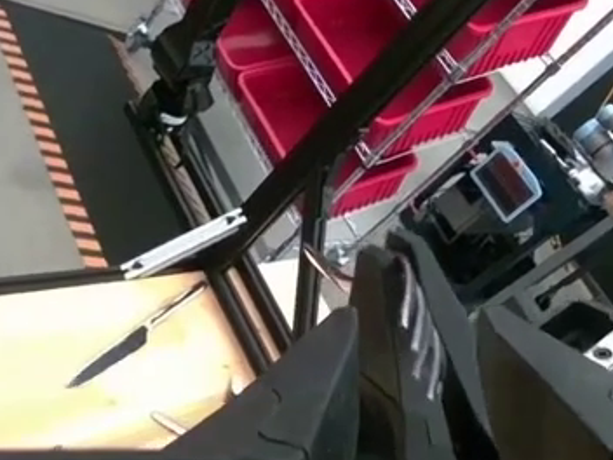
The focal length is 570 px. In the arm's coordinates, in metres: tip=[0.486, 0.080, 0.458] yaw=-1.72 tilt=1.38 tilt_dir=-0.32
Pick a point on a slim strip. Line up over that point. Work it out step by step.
Slim strip: at (413, 337)
Going straight down, the gripper lands: below the picture
Offset right in the picture ≈ 0.015 m
Offset up in the picture ≈ 0.016 m
Picture right, in the arm's axes = (cos(yaw), sin(yaw)) = (cos(-1.72), sin(-1.72)) = (-0.149, -0.989)
Picture up, in the arm's axes = (-sin(yaw), cos(yaw)) = (0.989, -0.149)
Move = offset right × picture right + offset up × picture up = 0.015 × (-0.149, -0.989) + 0.016 × (0.989, -0.149) = (0.014, -0.017) m
New position = tip + move = (0.486, 0.080) + (0.014, -0.017) = (0.500, 0.063) m
Length of the move = √(0.014² + (-0.017)²) = 0.022 m
Lined up already (within 0.02 m)? 0.022 ≥ 0.02, so no
